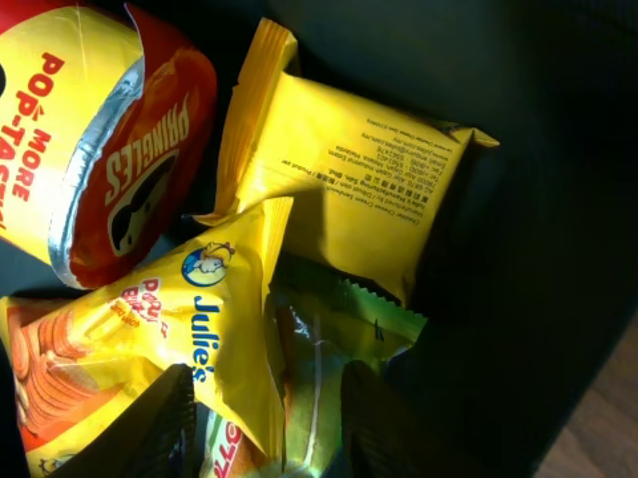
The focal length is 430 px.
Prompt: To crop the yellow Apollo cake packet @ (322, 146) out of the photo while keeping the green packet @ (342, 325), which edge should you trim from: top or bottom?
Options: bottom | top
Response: top

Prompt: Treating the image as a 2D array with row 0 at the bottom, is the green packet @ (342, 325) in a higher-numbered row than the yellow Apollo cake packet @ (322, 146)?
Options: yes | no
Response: no

